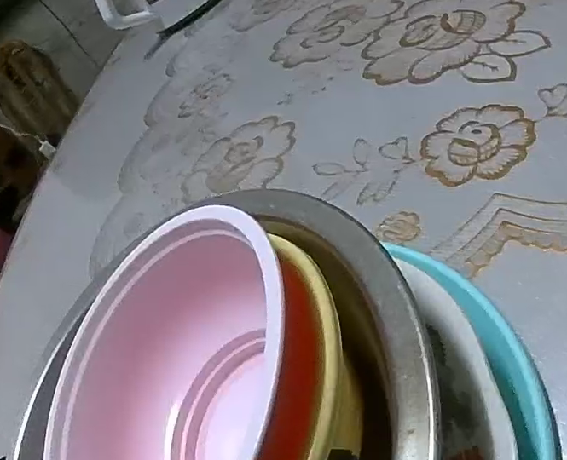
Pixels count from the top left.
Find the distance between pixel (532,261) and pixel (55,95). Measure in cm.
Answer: 242.2
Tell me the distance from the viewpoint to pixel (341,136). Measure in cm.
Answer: 29.6
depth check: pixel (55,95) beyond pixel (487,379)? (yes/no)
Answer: Yes.
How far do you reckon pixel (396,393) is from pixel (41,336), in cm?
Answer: 35.3
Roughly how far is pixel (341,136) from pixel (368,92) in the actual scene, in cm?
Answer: 3.9
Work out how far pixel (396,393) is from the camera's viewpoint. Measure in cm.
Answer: 10.1
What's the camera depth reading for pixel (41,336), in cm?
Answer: 37.7
